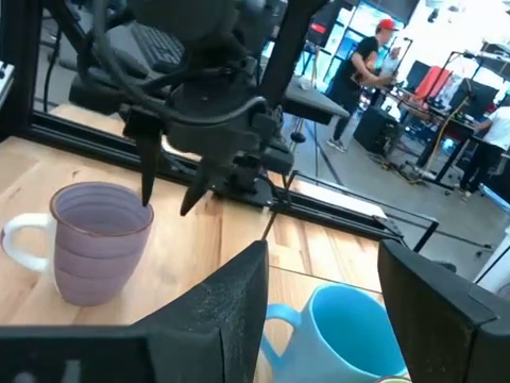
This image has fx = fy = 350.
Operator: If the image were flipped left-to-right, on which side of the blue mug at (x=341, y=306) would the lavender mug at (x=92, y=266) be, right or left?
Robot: Right.
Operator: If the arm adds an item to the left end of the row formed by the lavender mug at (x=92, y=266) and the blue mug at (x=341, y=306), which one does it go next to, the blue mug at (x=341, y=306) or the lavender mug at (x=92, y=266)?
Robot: The lavender mug.
